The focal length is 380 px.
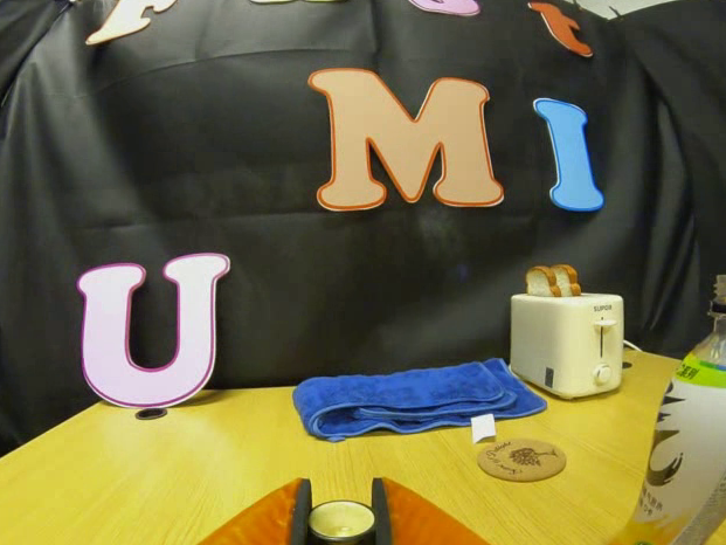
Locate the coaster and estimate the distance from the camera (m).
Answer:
(520, 461), 0.287 m

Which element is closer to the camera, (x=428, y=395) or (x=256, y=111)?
(x=428, y=395)

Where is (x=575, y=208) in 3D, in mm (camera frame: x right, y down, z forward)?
(460, -169, 712)

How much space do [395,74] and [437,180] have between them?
0.896 feet

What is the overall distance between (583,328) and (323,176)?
19.55 inches

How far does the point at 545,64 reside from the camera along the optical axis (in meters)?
0.737

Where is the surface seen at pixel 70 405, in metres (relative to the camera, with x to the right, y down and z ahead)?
(-0.538, 0.258, 0.492)

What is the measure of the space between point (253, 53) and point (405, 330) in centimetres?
70.0

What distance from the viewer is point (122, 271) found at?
600 millimetres

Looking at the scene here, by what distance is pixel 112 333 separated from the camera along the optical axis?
553 millimetres

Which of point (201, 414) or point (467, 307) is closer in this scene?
point (201, 414)

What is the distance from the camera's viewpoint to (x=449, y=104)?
67.1cm

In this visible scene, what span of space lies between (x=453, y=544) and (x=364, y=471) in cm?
25.3

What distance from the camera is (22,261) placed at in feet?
1.567

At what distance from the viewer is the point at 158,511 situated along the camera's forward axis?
213mm

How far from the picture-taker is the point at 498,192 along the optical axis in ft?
2.247

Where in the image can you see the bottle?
(707, 452)

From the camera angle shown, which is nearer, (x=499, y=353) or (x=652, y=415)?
(x=652, y=415)

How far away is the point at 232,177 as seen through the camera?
0.627m
